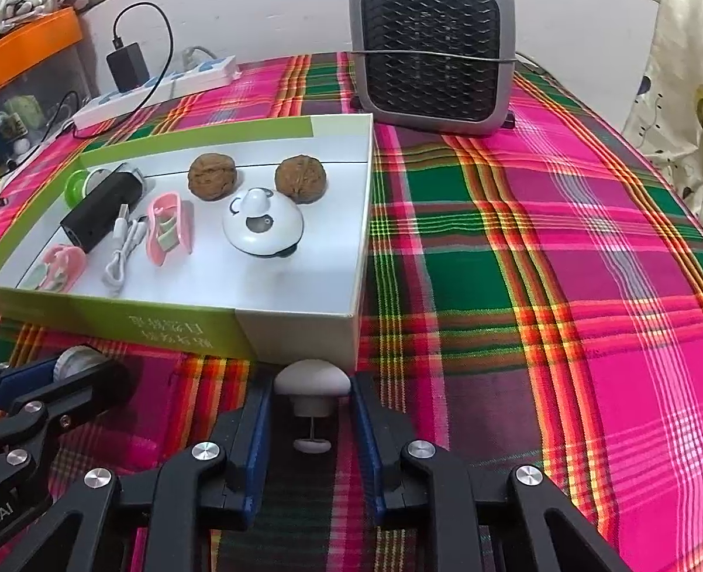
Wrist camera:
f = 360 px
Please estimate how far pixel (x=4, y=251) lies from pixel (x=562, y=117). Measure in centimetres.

48.9 centimetres

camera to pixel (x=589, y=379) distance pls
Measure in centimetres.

12.3 centimetres

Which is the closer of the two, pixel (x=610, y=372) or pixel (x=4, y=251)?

Pixel (x=610, y=372)

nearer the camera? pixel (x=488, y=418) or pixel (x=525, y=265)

Pixel (x=488, y=418)

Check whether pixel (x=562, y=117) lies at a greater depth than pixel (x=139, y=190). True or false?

True

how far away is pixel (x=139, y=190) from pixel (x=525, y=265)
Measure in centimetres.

24.1 centimetres

